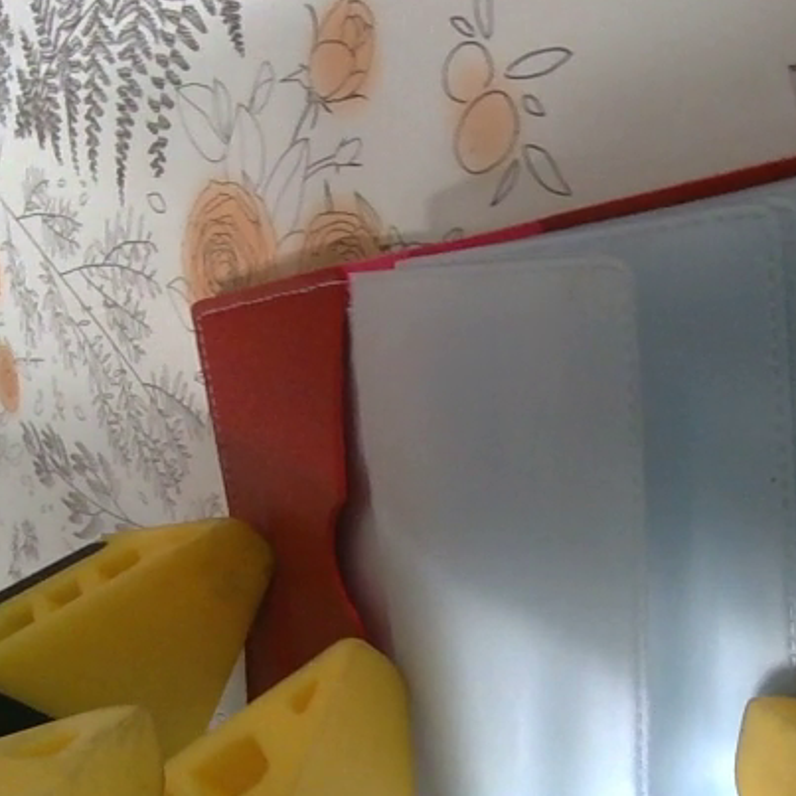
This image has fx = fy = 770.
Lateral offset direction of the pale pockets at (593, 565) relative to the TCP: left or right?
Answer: right
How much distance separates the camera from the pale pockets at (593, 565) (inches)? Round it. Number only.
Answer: 4
